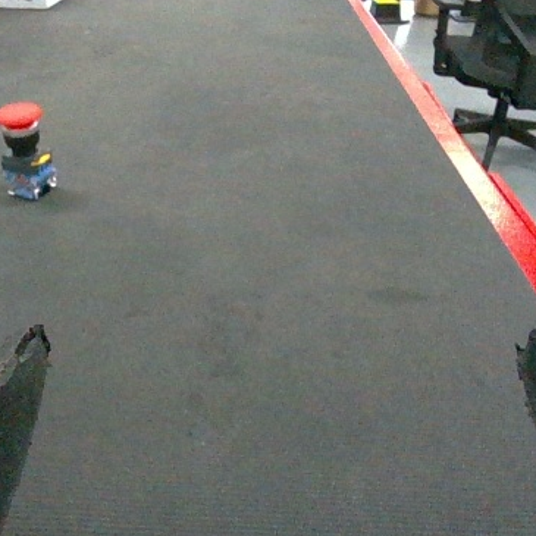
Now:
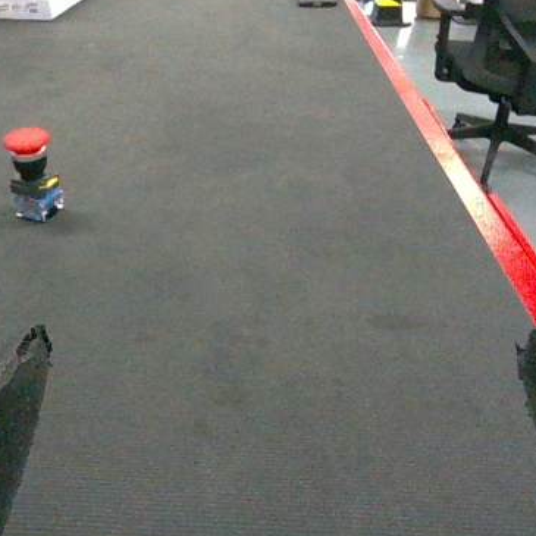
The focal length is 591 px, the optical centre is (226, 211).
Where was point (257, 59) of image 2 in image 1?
[255, 45]
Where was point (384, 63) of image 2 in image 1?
[383, 50]
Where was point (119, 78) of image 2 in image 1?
[115, 63]
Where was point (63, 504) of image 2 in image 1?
[52, 475]
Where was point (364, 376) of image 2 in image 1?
[365, 349]
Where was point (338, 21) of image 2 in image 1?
[337, 10]
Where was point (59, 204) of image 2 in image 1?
[52, 183]
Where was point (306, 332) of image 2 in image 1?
[304, 306]
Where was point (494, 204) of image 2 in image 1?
[496, 184]
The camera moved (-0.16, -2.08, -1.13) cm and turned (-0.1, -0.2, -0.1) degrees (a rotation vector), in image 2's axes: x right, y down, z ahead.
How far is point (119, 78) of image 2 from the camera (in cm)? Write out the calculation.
Same point in image 1: (115, 63)
Lens distortion: small
With the camera's turn undone = (115, 63) rotated by (0.1, 0.2, 0.1) degrees = (117, 62)
Parallax in y = 62 - 78 = -16 px
Pixels from centre = 62 - 211 = -149 px
Depth = (focal length × move down - pixels from centre × move ahead) / parallax = (591 × (-2.08) - (-149) × (-1.13)) / (-16) = (-1229.28 - 168.37) / (-16) = -1397.65 / (-16) = 87.4 cm
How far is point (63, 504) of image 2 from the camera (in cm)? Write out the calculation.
Same point in image 1: (52, 475)
Lens distortion: small
With the camera's turn undone = (52, 475) rotated by (0.1, 0.2, 0.1) degrees = (54, 473)
Parallax in y = 473 - 504 = -31 px
Pixels from centre = 473 - 211 = 262 px
Depth = (focal length × move down - pixels from centre × move ahead) / parallax = (591 × (-2.08) - 262 × (-1.13)) / (-31) = (-1229.28 - (-296.06)) / (-31) = -933.22 / (-31) = 30.1 cm
